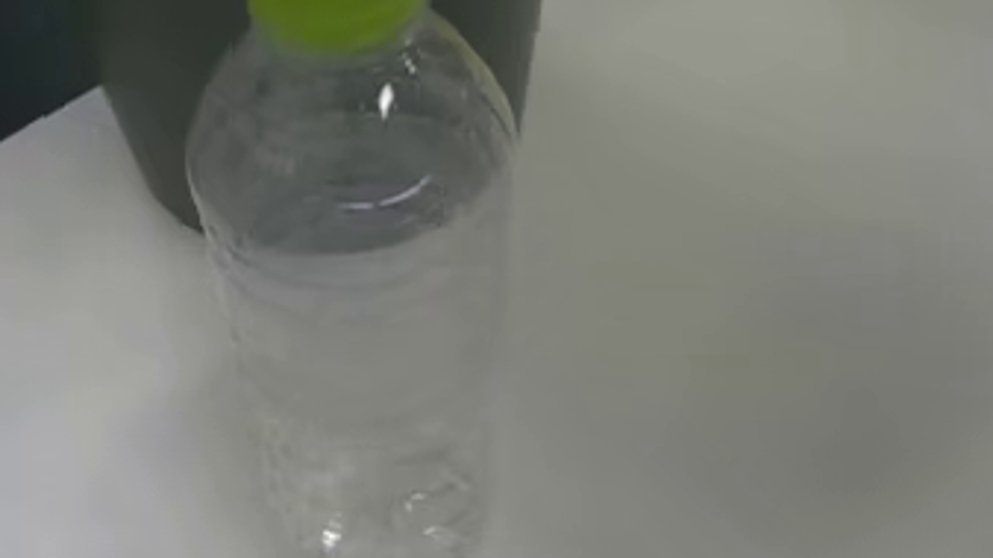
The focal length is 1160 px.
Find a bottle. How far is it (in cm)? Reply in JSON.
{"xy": [351, 189], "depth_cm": 21.1}
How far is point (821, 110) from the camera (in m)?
0.453
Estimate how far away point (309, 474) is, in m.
0.292
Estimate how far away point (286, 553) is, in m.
0.355
